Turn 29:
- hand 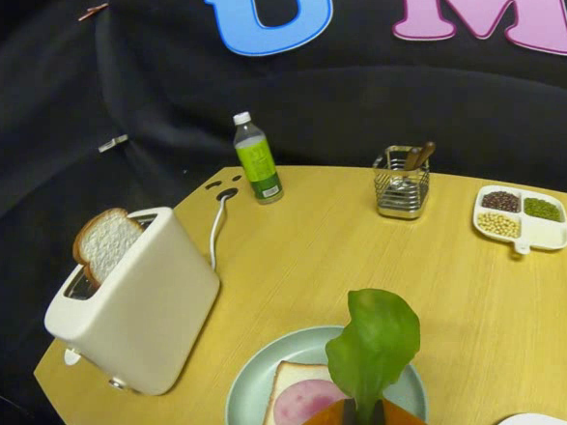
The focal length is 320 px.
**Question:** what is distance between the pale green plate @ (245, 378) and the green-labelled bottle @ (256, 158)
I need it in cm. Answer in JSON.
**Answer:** {"value_cm": 45.3}

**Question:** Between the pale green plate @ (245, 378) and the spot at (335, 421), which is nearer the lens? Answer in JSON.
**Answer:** {"value": "spot at (335, 421)"}

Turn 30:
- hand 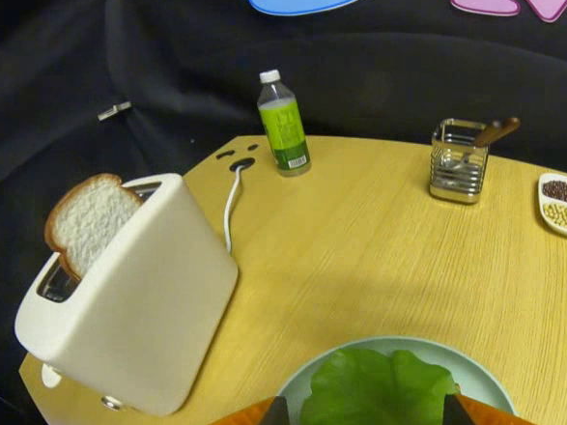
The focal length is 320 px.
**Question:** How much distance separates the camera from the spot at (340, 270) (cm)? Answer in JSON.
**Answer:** {"value_cm": 35.8}

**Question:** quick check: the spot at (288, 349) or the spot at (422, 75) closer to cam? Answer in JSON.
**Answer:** {"value": "spot at (288, 349)"}

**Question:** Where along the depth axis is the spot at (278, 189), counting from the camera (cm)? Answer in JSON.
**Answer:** {"value_cm": 55.6}

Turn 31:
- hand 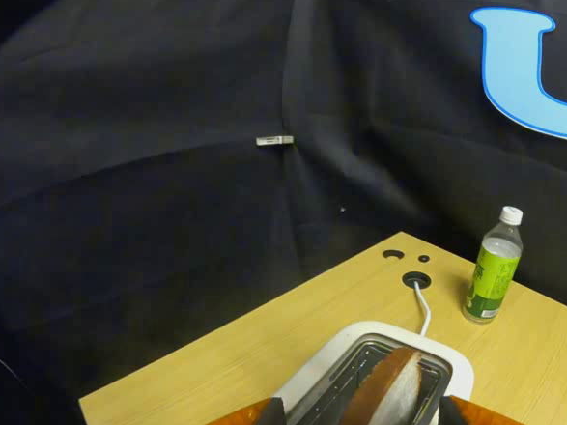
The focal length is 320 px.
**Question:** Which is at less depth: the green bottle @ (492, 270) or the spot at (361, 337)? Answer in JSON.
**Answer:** {"value": "spot at (361, 337)"}

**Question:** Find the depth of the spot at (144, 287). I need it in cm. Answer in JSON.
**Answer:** {"value_cm": 77.4}

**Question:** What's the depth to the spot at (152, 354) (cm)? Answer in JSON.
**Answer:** {"value_cm": 80.1}

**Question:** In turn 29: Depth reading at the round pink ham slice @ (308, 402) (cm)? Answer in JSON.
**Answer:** {"value_cm": 24.2}

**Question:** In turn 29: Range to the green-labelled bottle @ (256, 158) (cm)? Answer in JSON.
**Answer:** {"value_cm": 61.4}

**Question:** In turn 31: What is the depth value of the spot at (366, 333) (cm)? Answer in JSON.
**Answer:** {"value_cm": 22.9}

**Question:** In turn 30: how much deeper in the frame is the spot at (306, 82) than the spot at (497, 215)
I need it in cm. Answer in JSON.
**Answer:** {"value_cm": 29.8}

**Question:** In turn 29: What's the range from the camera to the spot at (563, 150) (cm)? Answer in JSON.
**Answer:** {"value_cm": 44.5}

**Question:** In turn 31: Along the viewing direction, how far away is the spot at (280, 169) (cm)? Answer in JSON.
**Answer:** {"value_cm": 94.5}

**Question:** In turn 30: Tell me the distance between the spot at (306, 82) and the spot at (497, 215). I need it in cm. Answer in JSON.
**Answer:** {"value_cm": 50.9}

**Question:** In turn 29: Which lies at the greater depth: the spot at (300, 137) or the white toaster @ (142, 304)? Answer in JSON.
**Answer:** {"value": "spot at (300, 137)"}

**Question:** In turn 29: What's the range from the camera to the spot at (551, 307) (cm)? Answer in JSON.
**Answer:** {"value_cm": 26.1}

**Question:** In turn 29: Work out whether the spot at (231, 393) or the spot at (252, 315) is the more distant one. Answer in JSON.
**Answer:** {"value": "spot at (252, 315)"}

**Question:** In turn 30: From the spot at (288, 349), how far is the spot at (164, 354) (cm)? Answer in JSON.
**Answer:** {"value_cm": 12.6}

